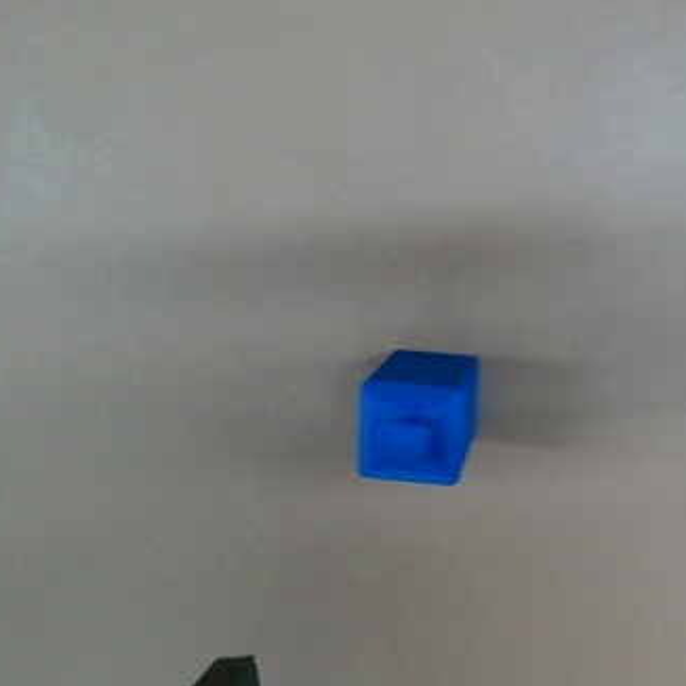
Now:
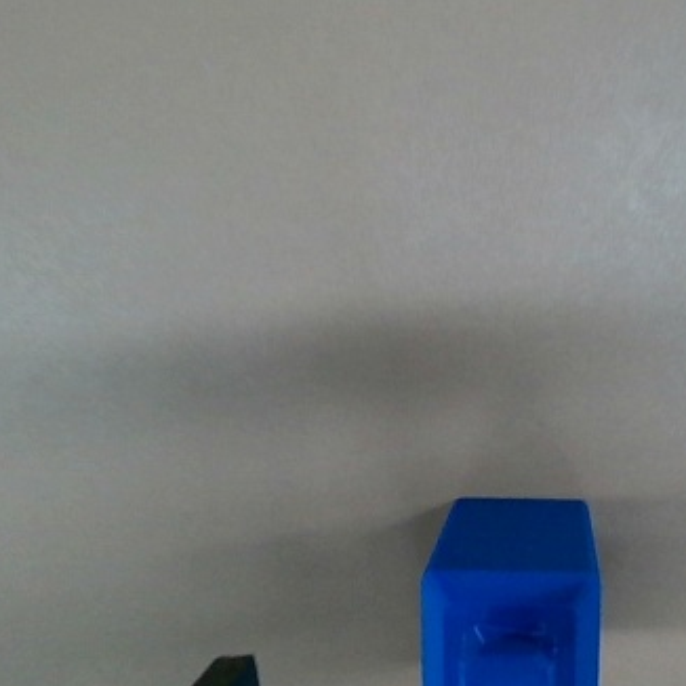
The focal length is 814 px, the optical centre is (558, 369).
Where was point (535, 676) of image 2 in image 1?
[422, 440]
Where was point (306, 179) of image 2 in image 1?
[307, 134]
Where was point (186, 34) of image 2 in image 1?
[233, 32]
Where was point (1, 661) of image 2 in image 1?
[98, 434]
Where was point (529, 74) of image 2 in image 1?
[455, 76]
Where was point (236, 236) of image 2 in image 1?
[261, 168]
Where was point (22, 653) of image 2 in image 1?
[111, 429]
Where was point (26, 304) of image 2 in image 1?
[122, 202]
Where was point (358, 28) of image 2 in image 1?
[346, 37]
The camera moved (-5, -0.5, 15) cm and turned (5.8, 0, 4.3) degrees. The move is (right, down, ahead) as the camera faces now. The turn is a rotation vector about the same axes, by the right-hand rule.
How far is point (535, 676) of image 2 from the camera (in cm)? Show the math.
Same point in image 1: (422, 440)
Lens distortion: small
With the camera's turn undone = (422, 440) rotated by (-5.8, 0, -4.3) degrees = (429, 534)
Parallax in y = 534 - 676 = -142 px
Pixels from centre = 534 - 369 = 165 px
Depth = (focal length * move down - pixels from centre * move ahead) / parallax = (814 * (-0.5) - 165 * 15) / (-142) = (-407 - 2475) / (-142) = -2882 / (-142) = 20.3 cm
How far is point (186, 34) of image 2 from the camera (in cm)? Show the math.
Same point in image 1: (233, 32)
Lens distortion: small
With the camera's turn undone = (233, 32) rotated by (-5.8, 0, -4.3) degrees = (224, 149)
Parallax in y = 149 - 34 = 115 px
Pixels from centre = 149 - 369 = -220 px
Depth = (focal length * move down - pixels from centre * move ahead) / parallax = (814 * (-0.5) - (-220) * 15) / 115 = (-407 - (-3300)) / 115 = 2893 / 115 = 25.2 cm
